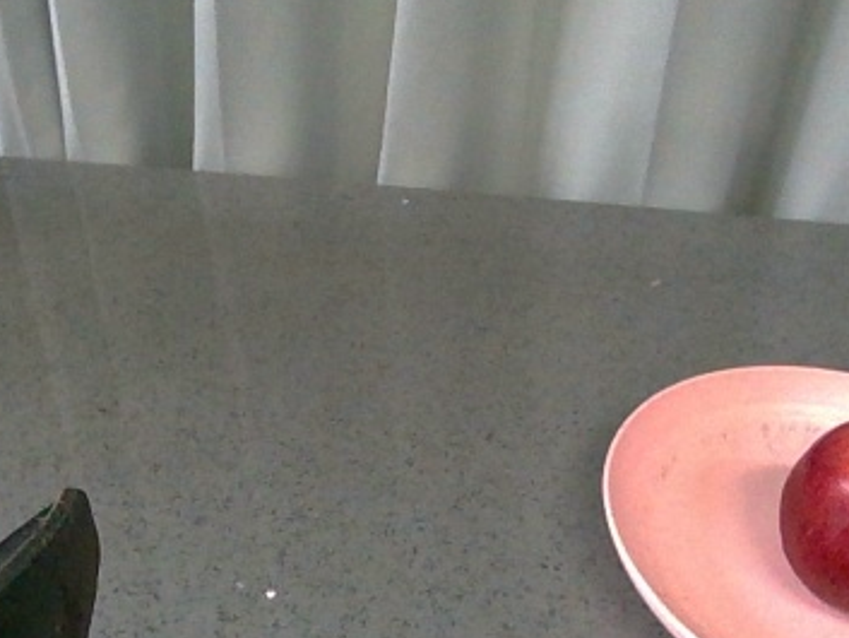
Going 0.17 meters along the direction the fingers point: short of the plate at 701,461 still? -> yes
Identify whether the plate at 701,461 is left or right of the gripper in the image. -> Going by the photo, right.
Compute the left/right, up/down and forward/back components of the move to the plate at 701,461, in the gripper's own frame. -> You'd move 0.147 meters right, 0.223 meters down and 0.299 meters forward.
